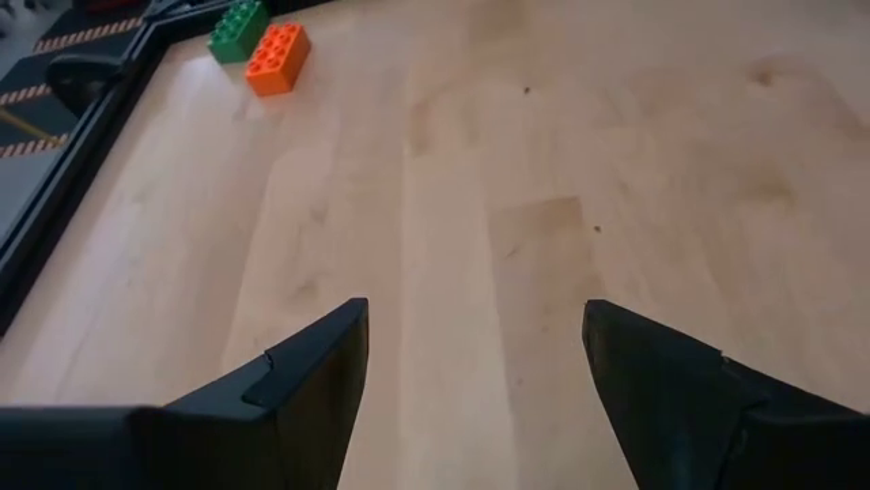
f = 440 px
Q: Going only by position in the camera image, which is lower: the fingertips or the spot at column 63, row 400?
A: The spot at column 63, row 400.
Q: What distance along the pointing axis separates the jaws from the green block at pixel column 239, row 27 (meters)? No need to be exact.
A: 0.33 m.
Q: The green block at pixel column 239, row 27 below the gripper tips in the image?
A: No.
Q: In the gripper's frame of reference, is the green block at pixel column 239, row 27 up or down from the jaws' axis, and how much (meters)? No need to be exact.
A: Up: 0.11 m.
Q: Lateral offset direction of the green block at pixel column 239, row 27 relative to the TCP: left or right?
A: Left.
